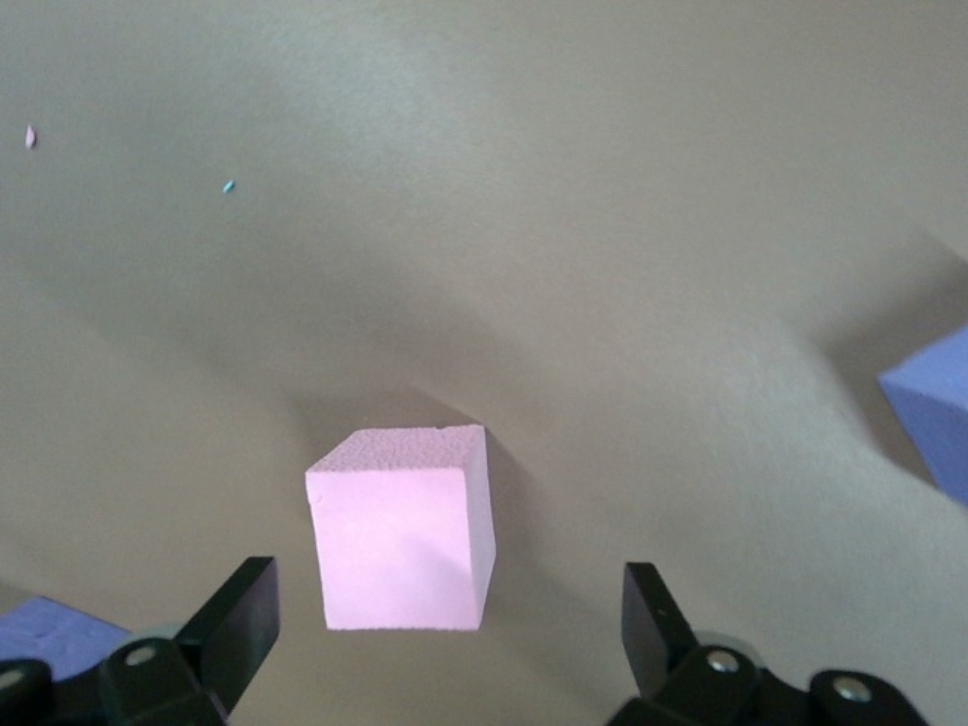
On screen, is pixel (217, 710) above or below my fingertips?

below

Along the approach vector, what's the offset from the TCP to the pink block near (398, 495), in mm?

45

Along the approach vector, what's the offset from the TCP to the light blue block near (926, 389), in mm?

53

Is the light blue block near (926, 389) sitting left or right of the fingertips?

right

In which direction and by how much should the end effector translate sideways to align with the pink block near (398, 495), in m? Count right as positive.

-0.022

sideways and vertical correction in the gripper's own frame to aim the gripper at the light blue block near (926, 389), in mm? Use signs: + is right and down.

170, -51

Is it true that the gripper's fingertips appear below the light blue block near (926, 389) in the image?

yes

